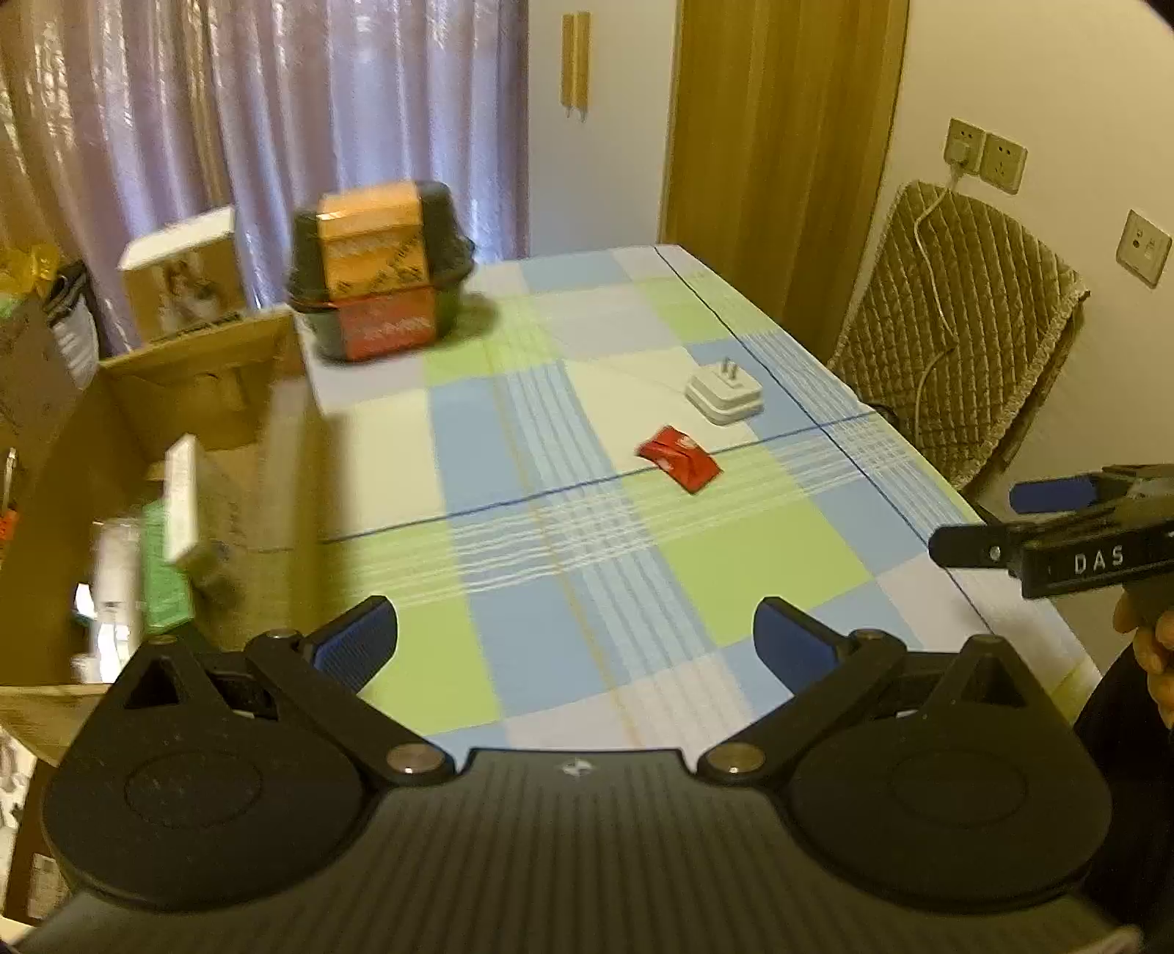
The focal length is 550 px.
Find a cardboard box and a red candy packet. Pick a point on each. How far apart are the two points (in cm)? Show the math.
Cardboard box: pixel (234, 385), depth ≈ 42.3 cm
Red candy packet: pixel (674, 452), depth ≈ 46.0 cm
Gap across the image ≈ 39.9 cm
Depth gap = 46.0 - 42.3 = 3.7 cm
Distance = √(gap across the image² + depth gap²) = √(39.9² + 3.7²) = 40.1 cm
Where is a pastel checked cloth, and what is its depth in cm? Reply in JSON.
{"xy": [572, 601], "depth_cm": 36.9}
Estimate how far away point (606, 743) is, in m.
0.292
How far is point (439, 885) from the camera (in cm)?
4.0
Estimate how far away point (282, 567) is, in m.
0.276
